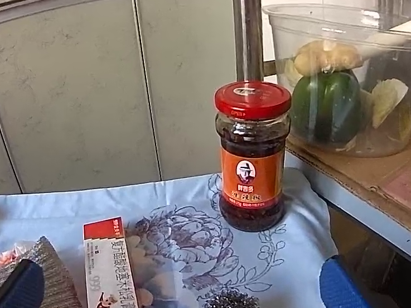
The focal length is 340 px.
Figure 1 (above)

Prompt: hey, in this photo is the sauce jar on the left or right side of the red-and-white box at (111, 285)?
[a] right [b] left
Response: [a]

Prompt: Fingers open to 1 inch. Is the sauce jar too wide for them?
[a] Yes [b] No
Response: [a]

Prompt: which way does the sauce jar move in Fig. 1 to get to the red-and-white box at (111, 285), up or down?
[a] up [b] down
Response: [b]

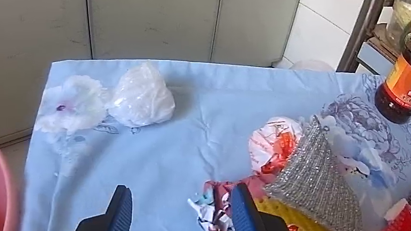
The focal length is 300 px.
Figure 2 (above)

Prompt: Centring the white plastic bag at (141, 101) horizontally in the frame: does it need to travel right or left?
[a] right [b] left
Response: [a]

